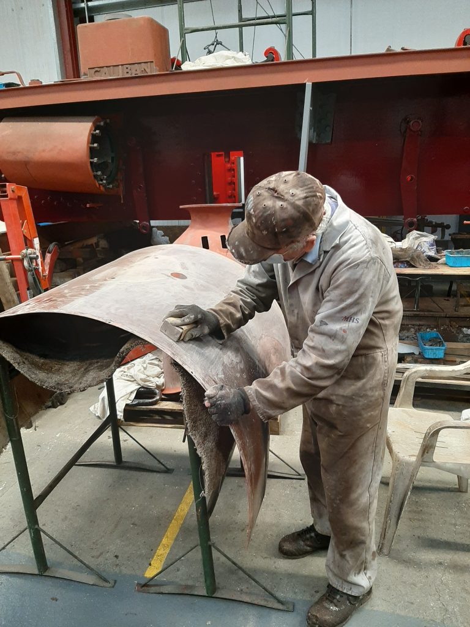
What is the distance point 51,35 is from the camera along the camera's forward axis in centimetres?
723

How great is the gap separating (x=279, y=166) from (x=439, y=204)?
1.43m

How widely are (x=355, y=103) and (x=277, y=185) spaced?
2.74 meters

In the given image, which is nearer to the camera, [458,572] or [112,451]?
[458,572]

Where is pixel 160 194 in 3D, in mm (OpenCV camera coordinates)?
(-731, -1170, 4098)

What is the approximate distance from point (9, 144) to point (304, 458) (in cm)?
336

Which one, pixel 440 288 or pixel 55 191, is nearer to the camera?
pixel 55 191

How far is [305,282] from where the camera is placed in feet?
5.07

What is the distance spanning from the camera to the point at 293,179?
1.29 metres

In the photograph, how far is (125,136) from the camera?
3.91 m

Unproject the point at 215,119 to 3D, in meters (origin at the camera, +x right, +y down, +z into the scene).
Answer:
(-0.18, -1.74, 3.76)

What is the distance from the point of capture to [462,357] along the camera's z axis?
367 centimetres

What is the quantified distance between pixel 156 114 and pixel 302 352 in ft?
10.6

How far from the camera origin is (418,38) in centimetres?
679

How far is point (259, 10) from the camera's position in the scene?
7.21 m

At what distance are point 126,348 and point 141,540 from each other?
1.47 meters

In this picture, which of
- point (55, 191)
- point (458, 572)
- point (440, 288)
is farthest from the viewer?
point (440, 288)

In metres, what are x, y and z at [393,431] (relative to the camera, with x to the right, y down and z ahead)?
(0.92, 0.68, 2.41)

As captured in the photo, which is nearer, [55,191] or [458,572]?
[458,572]

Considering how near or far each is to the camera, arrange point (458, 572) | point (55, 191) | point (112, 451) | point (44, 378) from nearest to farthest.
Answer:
point (44, 378), point (458, 572), point (112, 451), point (55, 191)

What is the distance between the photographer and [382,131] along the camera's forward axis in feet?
11.6

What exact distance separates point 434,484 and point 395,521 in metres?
0.74

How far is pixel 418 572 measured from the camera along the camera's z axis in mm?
2148
